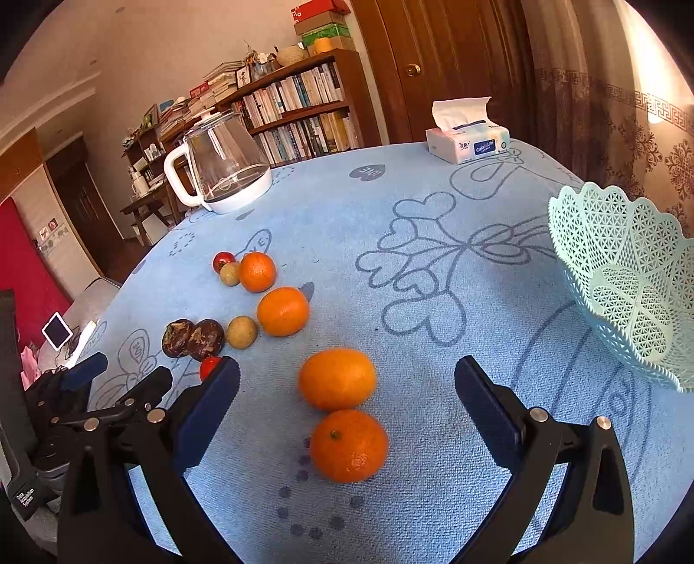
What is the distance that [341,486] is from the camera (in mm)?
113

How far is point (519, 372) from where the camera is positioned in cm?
13.2

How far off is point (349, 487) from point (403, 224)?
9.68 inches

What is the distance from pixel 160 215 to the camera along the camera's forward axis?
257.2 centimetres

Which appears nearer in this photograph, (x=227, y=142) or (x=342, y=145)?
(x=227, y=142)

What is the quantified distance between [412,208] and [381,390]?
0.700 ft

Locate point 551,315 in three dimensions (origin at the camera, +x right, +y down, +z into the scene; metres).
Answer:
(0.150, 0.022, 0.149)

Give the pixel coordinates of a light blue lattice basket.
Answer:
(628, 282)

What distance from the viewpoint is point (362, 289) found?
224mm

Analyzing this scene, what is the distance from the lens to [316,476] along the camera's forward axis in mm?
119

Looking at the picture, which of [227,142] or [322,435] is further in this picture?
[227,142]

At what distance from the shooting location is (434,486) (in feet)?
0.330

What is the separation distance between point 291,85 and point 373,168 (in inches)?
42.56

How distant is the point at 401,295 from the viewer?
206 mm

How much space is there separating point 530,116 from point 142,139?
3032 mm

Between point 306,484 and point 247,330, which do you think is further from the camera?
point 247,330

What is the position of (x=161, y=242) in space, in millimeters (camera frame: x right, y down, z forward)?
(-373, -85, 449)

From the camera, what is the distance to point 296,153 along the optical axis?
1.349 metres
